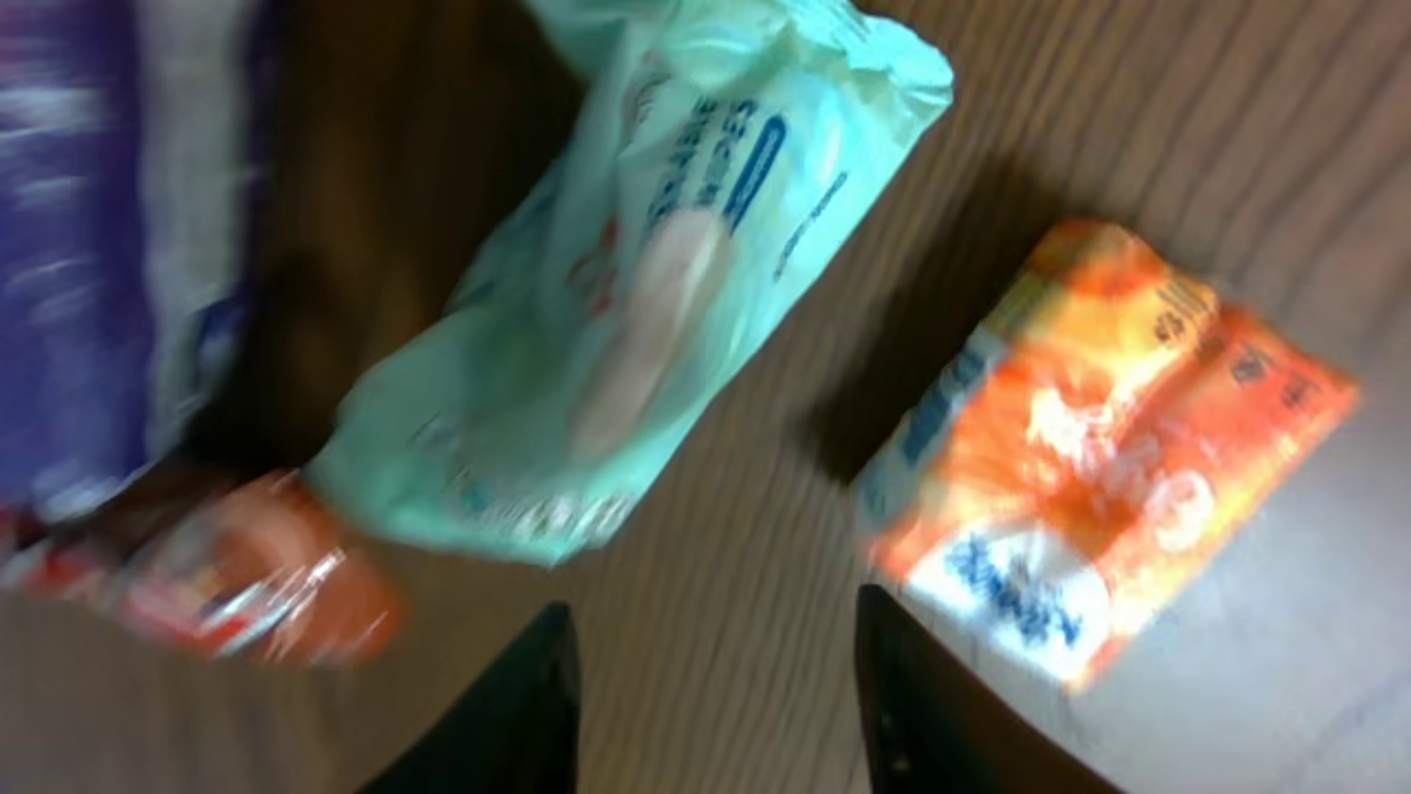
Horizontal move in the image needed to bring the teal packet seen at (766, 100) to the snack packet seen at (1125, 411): right.
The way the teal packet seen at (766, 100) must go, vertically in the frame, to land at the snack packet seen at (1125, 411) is down.
